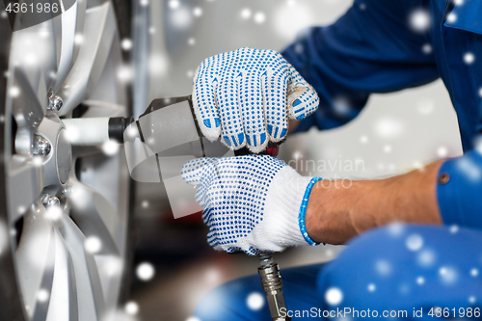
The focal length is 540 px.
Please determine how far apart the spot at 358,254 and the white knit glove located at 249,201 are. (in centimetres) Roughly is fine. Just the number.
13
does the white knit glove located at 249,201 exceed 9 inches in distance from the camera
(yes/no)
yes
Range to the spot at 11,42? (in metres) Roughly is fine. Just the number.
0.51
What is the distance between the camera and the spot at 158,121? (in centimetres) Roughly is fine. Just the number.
61
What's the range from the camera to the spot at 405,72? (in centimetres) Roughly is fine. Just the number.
77
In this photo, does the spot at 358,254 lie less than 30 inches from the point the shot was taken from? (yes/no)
yes
